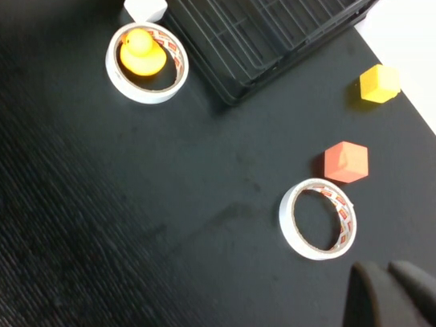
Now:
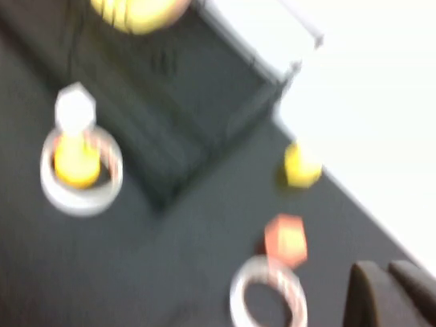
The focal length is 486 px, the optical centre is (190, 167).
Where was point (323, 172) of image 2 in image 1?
[401, 90]
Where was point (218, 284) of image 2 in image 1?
[269, 192]
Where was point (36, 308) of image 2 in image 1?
[94, 187]
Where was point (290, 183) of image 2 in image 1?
[363, 96]
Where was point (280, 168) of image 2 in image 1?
[355, 80]
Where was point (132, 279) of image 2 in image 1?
[187, 174]
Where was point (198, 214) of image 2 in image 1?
[260, 120]
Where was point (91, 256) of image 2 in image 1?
[150, 147]
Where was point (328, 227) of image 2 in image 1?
[394, 151]
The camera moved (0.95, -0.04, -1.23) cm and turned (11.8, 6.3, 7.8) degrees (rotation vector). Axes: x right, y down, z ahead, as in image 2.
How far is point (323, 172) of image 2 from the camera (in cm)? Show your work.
Match in image 1: (401, 90)
Lens distortion: small
Corrected for the turn = (401, 90) rotated by (-11.8, -6.3, -7.8) degrees = (332, 169)
Shift in x = 332 − 323 = 9 px, too small to triangulate
Estimated depth ≈ 73.9 cm
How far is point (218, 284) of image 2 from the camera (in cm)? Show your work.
Match in image 1: (269, 192)
Lens distortion: small
Corrected for the turn = (269, 192) rotated by (-11.8, -6.3, -7.8) degrees = (226, 286)
Shift in x = 226 − 218 = 8 px, too small to triangulate
Estimated depth ≈ 56.7 cm
